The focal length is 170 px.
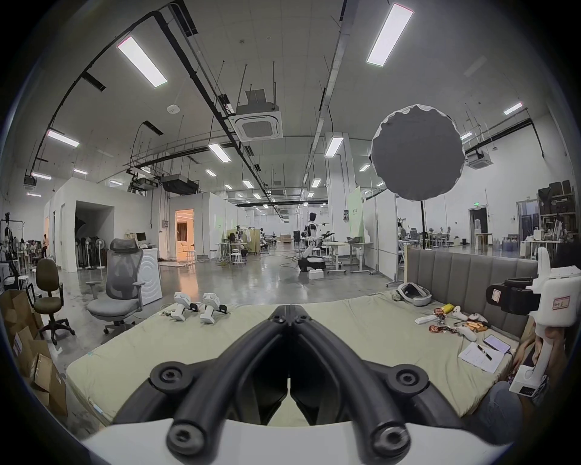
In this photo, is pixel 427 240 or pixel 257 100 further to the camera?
pixel 427 240

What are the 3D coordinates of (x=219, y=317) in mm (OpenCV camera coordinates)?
(-468, 553, 983)

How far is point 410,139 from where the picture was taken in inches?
38.27

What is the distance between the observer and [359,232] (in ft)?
13.386

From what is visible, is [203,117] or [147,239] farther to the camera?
[147,239]

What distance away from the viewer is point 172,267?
5.132 m

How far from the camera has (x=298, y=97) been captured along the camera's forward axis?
4300 mm

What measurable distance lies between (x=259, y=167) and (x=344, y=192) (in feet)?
15.272

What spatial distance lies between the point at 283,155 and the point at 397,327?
325.19 inches

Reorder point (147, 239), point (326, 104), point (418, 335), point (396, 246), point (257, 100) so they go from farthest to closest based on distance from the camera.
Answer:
point (147, 239)
point (257, 100)
point (326, 104)
point (396, 246)
point (418, 335)

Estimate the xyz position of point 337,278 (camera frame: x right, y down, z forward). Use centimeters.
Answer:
(105.6, 102.3, 370.5)

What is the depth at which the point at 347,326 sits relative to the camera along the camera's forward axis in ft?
2.719

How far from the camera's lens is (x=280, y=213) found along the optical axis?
25.968 ft

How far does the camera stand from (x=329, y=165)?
6.596 meters

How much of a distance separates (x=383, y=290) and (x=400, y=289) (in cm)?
173.0

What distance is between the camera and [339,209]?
20.976 ft

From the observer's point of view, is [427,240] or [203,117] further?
[427,240]

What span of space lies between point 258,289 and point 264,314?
89.82 inches

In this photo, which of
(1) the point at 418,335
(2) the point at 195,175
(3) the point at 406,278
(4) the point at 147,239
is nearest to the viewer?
(1) the point at 418,335

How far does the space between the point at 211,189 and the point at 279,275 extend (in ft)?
18.735

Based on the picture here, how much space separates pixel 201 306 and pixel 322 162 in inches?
293.34

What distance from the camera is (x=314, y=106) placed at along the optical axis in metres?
4.711

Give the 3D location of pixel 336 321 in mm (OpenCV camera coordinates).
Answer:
(276, 521, 914)
